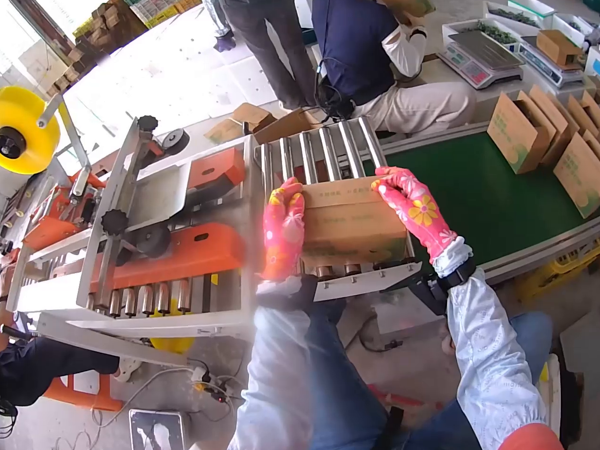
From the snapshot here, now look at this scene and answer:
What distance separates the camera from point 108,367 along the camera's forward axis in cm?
94.6

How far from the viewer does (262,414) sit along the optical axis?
1.040ft

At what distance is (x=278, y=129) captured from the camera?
3.782 ft

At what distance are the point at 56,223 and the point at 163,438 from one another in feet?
3.04

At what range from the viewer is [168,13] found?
214.9 centimetres

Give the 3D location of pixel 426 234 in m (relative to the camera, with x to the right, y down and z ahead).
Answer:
(0.179, 0.012, 0.383)

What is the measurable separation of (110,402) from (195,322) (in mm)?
1009

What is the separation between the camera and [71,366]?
748mm

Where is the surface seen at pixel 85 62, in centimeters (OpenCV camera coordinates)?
(-219.0, -177.7, 205.2)

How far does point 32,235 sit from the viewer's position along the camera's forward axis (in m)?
0.54

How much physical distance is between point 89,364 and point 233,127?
47.68 inches

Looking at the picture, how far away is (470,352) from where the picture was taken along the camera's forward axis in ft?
1.09

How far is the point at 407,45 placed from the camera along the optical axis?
2.684ft

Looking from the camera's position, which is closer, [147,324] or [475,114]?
[147,324]

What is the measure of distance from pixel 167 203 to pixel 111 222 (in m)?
0.12

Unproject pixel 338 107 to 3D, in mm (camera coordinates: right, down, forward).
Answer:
(160, -465, 1080)

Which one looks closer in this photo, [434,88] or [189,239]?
[189,239]

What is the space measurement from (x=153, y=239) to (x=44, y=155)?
0.29 meters

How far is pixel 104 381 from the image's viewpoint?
96.1cm

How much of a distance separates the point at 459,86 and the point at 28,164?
125.8 centimetres
